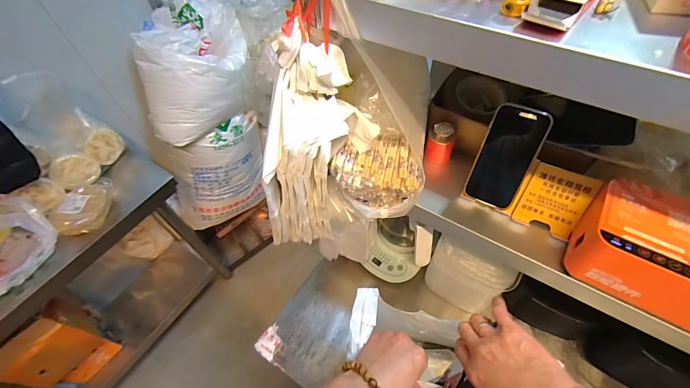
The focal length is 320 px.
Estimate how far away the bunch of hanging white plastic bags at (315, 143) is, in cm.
47.2
